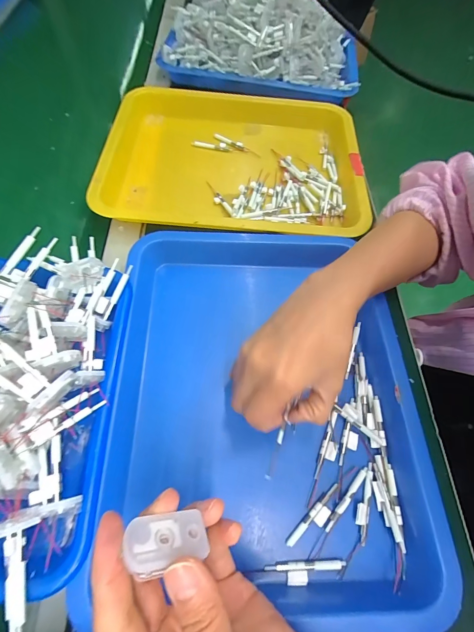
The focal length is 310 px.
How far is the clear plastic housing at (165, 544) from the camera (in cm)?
13.8
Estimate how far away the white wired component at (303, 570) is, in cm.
23.0
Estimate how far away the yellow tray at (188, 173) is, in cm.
43.3
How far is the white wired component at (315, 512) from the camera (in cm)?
24.6
